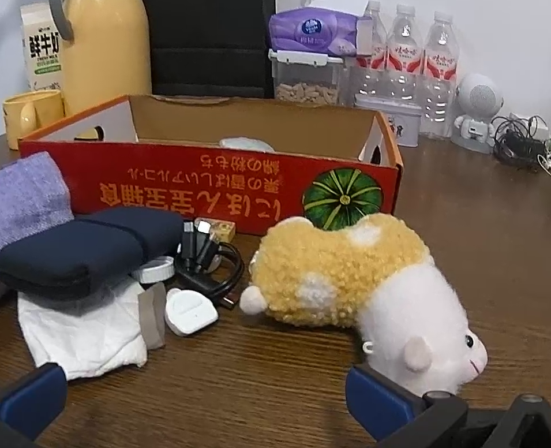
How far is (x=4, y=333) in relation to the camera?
0.213 meters

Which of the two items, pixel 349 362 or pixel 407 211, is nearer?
pixel 349 362

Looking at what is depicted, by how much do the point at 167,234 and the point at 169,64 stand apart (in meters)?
0.495

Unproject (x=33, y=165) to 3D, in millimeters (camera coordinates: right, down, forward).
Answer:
(-178, -47, 282)

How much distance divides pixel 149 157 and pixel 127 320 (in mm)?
150

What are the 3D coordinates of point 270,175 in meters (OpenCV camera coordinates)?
(-0.003, -0.036, 0.317)

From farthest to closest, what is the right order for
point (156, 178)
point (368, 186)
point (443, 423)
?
point (156, 178) > point (368, 186) > point (443, 423)

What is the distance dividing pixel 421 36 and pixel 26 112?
643 millimetres

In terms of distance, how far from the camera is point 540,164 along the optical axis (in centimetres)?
63.5

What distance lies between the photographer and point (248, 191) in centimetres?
32.6

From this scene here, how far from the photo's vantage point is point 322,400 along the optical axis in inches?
7.72

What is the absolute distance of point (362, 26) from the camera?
0.581 metres

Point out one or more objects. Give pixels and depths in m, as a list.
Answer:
- red box [207, 190]: 0.331 m

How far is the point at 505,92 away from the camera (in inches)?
27.09

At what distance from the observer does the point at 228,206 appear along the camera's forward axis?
334mm

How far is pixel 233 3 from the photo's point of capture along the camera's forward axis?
60.8cm

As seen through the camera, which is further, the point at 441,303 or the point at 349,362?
the point at 349,362

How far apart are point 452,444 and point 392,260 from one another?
146 mm
